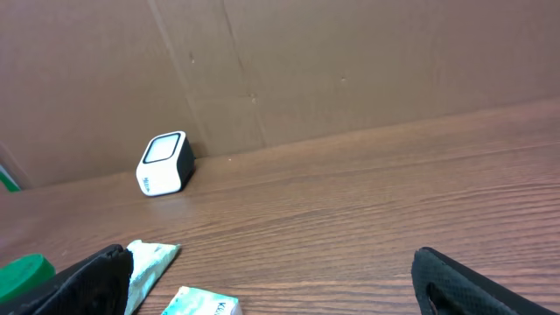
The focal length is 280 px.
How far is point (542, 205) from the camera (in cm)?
31.4
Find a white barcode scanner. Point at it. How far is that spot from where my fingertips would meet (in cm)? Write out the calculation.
Where the fingertips would meet: at (276, 260), depth ≈ 9.5 cm
White barcode scanner: at (166, 165), depth ≈ 54.9 cm
Ahead = object depth - fingertip depth = 54.9 - 9.5 = 45.4 cm
Right of the fingertips ≈ -21.5 cm
Down from the fingertips ≈ -1.7 cm
Distance = √(ahead² + right² + down²) = √(45.4² + (-21.5)² + (-1.7)²) = 50.3 cm
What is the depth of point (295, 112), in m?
0.613
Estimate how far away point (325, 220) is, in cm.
38.4
